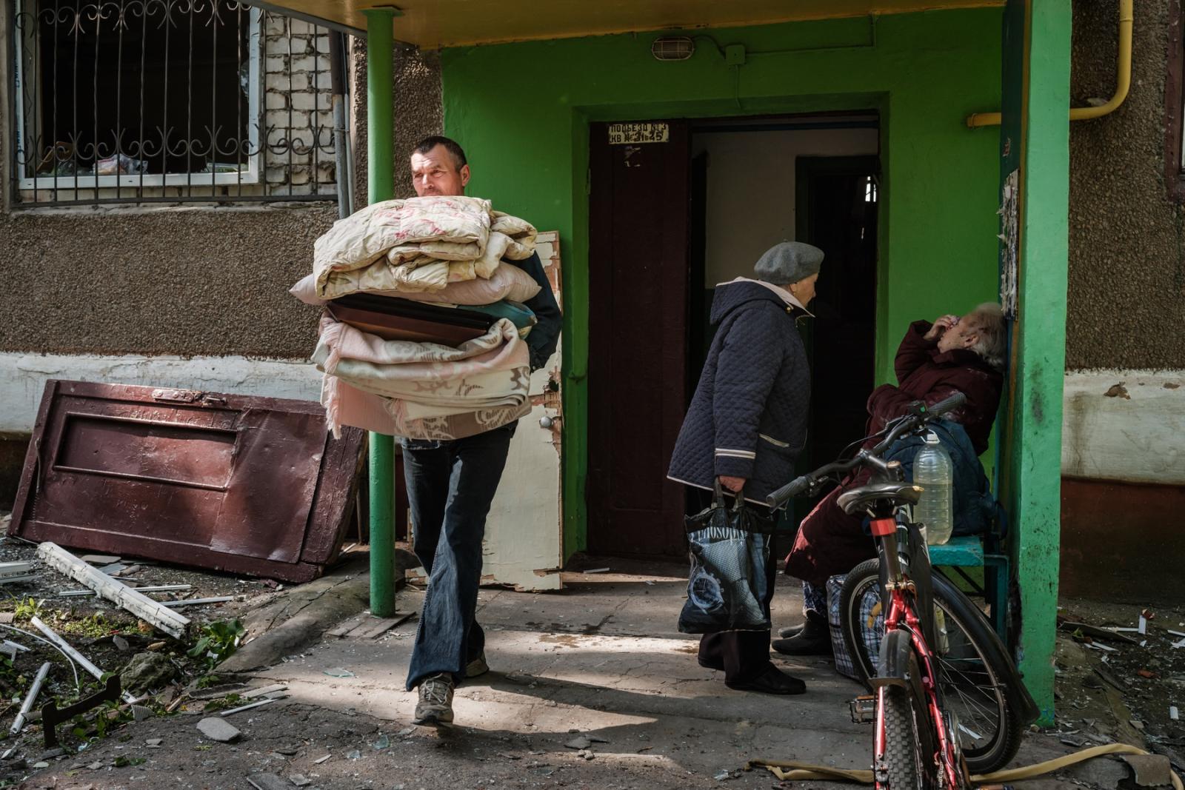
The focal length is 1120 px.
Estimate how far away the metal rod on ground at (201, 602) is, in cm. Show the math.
Endpoints: (163, 605), (244, 597)
Physical span ≈ 39.4 cm
Span in the image = √((244 − 163)² + (605 − 597)²) = 81 px
Depth = focal length × physical span / span in the image = 1120 × 39.4 / 81 = 544.8 cm
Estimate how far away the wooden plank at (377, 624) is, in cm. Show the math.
Endpoints: (347, 636), (415, 612)
Physical span ≈ 32.3 cm
Span in the image = √((415 − 347)² + (636 − 612)²) = 72 px
Depth = focal length × physical span / span in the image = 1120 × 32.3 / 72 = 502.4 cm
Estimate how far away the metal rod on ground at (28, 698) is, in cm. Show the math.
Endpoints: (48, 661), (13, 735)
Physical span ≈ 31.1 cm
Span in the image = √((48 − 13)² + (735 − 661)²) = 82 px
Depth = focal length × physical span / span in the image = 1120 × 31.1 / 82 = 424.8 cm
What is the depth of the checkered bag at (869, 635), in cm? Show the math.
Endpoints: (848, 575), (859, 681)
Physical span ≈ 39.2 cm
Span in the image = √((859 − 848)² + (681 − 575)²) = 107 px
Depth = focal length × physical span / span in the image = 1120 × 39.2 / 107 = 410.3 cm
